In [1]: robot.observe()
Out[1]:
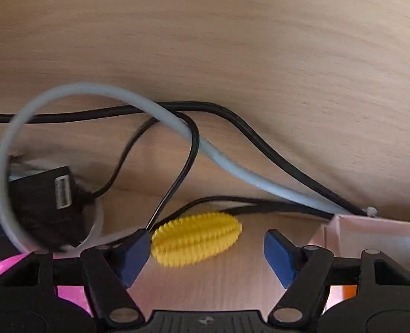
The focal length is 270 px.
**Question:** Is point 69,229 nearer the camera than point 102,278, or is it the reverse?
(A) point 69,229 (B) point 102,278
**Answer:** (B) point 102,278

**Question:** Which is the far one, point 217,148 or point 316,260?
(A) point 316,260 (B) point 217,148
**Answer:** (B) point 217,148

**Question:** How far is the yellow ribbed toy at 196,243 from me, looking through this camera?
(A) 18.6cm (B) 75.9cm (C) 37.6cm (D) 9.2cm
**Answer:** (A) 18.6cm

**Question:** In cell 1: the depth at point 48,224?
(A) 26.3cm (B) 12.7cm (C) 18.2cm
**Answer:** (C) 18.2cm

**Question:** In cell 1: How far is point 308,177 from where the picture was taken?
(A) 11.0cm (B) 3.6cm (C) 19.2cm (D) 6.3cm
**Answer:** (C) 19.2cm

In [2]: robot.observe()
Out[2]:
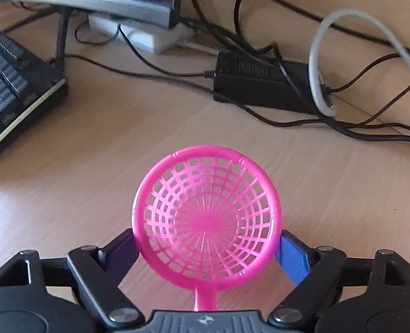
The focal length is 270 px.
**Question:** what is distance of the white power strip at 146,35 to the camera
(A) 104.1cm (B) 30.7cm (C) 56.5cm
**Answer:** (B) 30.7cm

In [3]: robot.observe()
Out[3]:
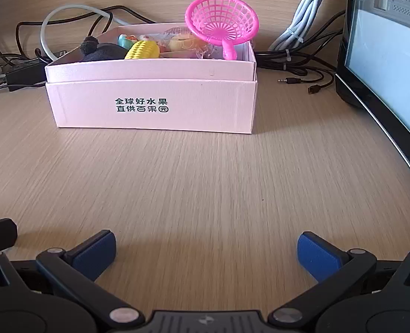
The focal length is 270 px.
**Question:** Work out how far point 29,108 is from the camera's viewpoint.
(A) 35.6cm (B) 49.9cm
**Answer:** (A) 35.6cm

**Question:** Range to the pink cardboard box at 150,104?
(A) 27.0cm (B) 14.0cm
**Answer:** (A) 27.0cm

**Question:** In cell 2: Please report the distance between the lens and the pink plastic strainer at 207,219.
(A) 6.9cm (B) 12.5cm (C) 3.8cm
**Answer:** (B) 12.5cm

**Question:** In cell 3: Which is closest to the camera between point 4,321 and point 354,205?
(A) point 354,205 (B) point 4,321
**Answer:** (B) point 4,321

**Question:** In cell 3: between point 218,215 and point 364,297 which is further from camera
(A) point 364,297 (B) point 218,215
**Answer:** (B) point 218,215

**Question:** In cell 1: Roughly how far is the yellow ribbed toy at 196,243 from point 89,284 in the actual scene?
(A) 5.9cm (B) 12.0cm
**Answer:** (B) 12.0cm

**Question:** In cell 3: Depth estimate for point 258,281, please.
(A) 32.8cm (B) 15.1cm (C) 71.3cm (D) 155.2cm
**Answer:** (B) 15.1cm

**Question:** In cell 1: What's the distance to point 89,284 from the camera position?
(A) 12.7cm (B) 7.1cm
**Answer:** (B) 7.1cm

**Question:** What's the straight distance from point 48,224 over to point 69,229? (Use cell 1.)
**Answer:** 1.7cm

